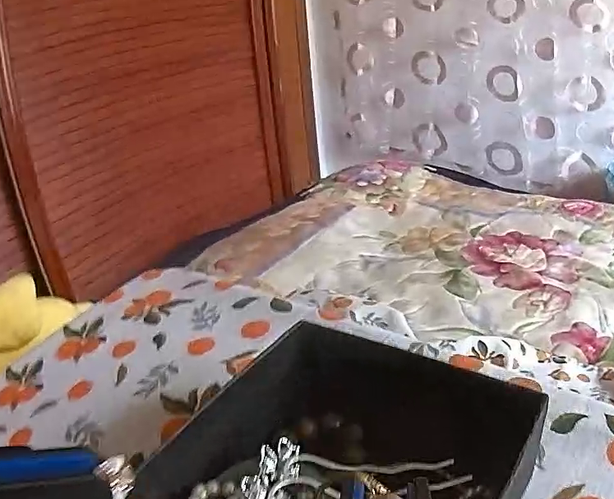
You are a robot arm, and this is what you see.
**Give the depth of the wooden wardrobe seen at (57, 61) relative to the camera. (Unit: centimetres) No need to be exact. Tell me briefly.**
84 cm.

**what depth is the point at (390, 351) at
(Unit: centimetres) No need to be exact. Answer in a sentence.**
That's 22 cm.

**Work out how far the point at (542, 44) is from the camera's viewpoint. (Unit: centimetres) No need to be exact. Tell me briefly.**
Roughly 168 cm from the viewpoint.

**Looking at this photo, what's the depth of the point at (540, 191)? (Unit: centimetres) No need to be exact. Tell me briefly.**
192 cm, roughly.

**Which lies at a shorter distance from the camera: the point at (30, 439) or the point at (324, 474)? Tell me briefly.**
Should be the point at (324, 474).

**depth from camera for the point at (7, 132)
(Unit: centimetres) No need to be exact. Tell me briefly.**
Estimated at 78 cm.

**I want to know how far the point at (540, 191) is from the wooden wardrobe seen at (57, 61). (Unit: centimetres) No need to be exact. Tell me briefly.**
Just about 178 cm.

